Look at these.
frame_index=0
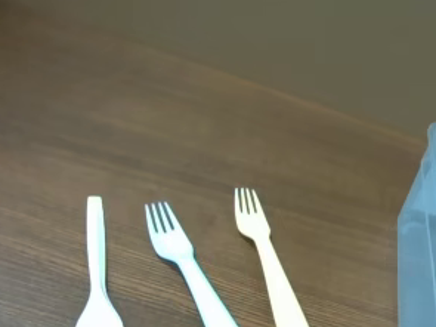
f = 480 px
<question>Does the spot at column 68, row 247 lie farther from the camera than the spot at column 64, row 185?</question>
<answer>Nope.</answer>
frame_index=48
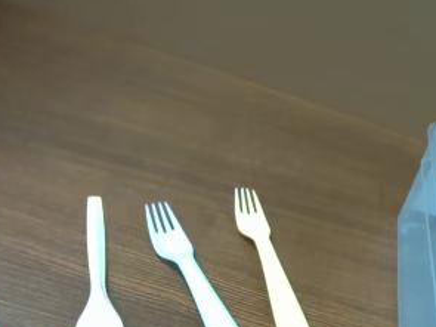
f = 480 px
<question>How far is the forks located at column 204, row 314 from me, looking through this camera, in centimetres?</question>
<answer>29.9 cm.</answer>
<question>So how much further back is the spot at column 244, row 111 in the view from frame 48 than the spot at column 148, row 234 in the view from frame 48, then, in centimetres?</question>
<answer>19.2 cm.</answer>
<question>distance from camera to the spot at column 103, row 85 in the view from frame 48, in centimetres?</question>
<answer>53.6 cm.</answer>
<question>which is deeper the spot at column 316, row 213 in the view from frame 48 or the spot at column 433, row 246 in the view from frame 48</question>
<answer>The spot at column 316, row 213 in the view from frame 48.</answer>
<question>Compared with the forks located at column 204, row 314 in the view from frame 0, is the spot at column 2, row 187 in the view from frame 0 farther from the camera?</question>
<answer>Yep.</answer>
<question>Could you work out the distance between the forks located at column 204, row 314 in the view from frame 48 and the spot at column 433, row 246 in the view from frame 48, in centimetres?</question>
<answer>14.9 cm.</answer>
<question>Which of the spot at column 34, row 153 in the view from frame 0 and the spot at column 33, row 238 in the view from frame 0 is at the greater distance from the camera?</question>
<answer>The spot at column 34, row 153 in the view from frame 0.</answer>
